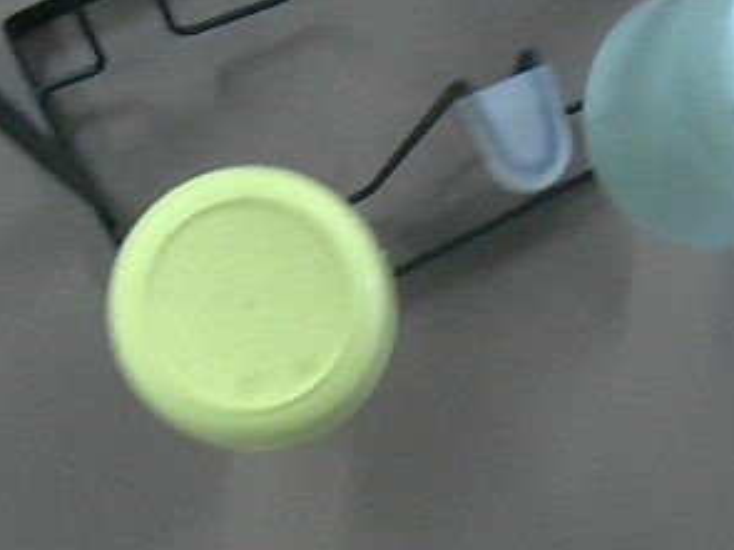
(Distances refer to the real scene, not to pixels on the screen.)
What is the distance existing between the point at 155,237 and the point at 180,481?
159mm

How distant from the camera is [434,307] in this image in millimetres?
410

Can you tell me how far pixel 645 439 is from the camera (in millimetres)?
397

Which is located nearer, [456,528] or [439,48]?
[456,528]

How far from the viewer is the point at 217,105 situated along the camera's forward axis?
428 mm

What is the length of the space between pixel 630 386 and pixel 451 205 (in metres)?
0.091

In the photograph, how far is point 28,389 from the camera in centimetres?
41.4

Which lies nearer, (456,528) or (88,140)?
(456,528)

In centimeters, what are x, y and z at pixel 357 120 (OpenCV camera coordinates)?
(-0.3, -5.4, 42.4)

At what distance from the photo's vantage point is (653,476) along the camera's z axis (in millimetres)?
394

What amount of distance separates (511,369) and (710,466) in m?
0.078

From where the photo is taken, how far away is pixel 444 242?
0.413 m

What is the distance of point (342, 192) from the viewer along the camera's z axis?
1.377 feet

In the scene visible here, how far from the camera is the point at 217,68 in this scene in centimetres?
43.1

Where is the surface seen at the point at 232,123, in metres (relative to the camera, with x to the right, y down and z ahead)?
(-0.046, -0.053, 0.426)

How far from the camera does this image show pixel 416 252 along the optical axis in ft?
1.355

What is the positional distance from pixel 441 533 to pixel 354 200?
12.1 centimetres

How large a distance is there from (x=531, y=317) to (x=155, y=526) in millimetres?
149

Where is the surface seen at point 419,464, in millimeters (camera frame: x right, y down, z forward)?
(18, 66, 401)

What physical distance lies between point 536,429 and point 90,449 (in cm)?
15.4
